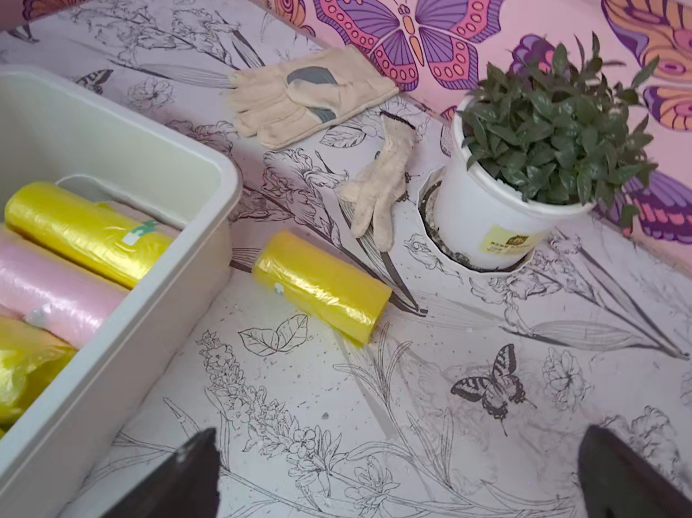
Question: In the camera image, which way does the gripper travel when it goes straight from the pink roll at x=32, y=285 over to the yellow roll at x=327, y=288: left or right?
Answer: right

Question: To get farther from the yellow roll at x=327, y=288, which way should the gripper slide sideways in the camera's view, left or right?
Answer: right

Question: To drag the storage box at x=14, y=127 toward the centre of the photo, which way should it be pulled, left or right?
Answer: right

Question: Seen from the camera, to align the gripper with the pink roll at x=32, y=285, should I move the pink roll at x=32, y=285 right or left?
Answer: right

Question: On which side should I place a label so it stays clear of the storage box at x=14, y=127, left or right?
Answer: right

